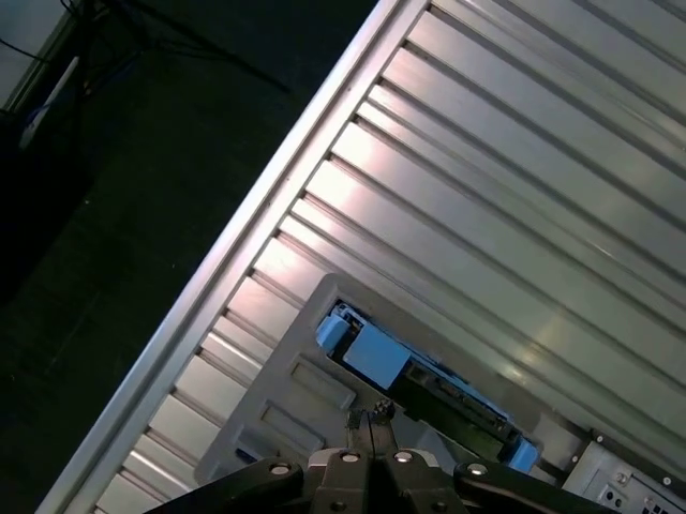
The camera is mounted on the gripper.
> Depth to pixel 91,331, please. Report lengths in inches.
46 in
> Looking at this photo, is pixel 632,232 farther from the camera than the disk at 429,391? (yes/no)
yes
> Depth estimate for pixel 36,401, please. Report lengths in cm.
116 cm
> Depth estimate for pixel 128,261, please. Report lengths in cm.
116 cm
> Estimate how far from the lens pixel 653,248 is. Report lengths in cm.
36 cm
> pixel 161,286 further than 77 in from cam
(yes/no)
no
